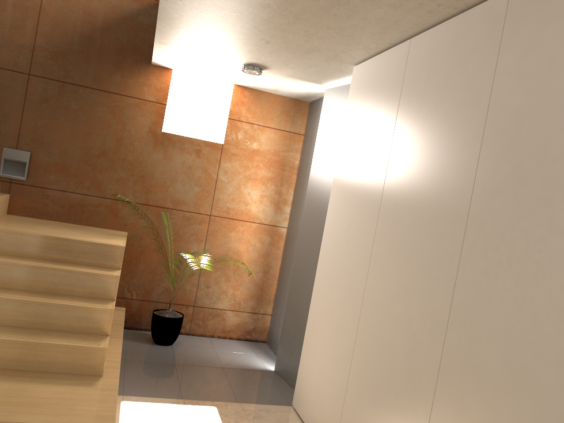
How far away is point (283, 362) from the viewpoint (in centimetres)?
436

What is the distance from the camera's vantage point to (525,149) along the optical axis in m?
1.88

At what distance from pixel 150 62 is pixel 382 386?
3634mm

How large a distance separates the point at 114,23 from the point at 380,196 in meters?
3.20

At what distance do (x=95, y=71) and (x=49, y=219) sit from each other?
1.42 m

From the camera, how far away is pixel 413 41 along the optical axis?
2.85m

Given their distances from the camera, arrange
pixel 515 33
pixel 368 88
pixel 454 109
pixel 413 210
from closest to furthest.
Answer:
pixel 515 33 → pixel 454 109 → pixel 413 210 → pixel 368 88

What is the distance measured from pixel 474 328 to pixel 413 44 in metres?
1.63

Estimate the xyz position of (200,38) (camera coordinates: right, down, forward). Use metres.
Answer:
(-0.59, -1.25, 3.69)

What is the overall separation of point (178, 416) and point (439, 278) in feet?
6.33

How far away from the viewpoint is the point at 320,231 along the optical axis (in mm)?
4137

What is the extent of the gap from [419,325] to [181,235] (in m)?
3.11

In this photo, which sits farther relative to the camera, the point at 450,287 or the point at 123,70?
the point at 123,70

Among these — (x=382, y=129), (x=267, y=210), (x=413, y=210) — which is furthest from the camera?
(x=267, y=210)

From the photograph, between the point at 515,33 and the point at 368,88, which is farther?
the point at 368,88

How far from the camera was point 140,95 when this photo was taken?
4.79m

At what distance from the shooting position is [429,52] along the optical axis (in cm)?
266

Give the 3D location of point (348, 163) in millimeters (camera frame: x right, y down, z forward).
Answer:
(447, -321, 3446)

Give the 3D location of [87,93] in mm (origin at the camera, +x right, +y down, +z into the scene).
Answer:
(-1775, -1082, 4667)

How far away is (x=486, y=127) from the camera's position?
2114mm

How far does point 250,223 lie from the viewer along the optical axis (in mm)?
5165

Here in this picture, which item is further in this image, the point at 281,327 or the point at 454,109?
the point at 281,327

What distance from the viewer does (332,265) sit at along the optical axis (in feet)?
11.2
